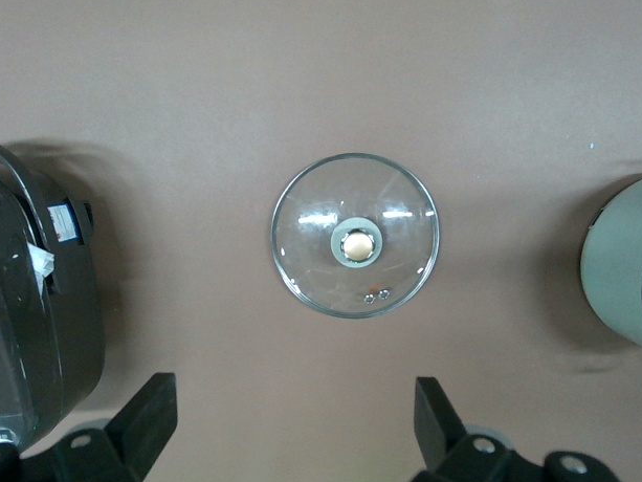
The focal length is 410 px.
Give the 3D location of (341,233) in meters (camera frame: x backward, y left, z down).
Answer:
(-0.547, -0.028, -0.010)

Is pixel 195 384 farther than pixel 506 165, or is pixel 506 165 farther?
pixel 195 384

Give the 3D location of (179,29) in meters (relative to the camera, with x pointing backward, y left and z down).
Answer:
(-0.549, 0.192, -0.286)

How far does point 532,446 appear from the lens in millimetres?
642

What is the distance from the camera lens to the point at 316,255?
59.2 centimetres

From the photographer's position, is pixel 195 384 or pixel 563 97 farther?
pixel 195 384

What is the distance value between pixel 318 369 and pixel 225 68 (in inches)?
18.07

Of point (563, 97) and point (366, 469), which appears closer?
point (563, 97)

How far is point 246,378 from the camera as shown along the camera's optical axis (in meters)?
0.63

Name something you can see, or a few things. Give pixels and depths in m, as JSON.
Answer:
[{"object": "lid", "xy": [355, 236], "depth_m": 0.532}]

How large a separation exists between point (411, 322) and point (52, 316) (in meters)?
0.47

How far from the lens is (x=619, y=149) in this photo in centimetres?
56.4

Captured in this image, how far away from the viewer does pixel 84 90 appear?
0.56 m

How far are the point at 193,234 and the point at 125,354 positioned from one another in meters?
0.23

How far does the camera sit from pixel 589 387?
62.4 centimetres

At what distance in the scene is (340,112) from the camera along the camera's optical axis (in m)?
0.56

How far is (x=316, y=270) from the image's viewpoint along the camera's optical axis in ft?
1.96

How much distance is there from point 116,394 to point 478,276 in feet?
1.95
